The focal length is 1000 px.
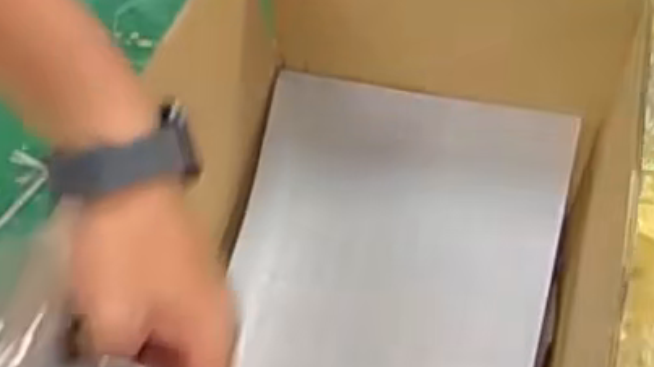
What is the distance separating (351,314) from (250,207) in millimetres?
126

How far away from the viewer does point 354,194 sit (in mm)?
857

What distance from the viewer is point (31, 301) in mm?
494

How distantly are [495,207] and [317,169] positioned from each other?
155mm

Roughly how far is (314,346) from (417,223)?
0.444 ft

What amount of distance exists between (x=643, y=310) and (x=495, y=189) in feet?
0.534

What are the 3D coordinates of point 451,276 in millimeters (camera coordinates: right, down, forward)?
(104, 78, 833)

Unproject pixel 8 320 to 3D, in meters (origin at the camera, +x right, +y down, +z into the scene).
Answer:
(-0.155, 0.067, 0.489)

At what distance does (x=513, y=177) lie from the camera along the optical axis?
835 mm

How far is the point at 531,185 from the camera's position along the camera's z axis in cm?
83.1

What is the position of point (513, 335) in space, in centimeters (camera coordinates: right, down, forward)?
(15.2, 12.4, 81.1)

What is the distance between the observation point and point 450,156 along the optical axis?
850 mm

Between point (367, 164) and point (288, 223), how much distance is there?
8.4cm

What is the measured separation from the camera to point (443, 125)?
85.4 cm

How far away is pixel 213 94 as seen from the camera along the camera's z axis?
30.64 inches

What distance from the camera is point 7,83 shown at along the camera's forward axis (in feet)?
1.438

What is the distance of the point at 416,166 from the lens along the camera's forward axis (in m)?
0.853
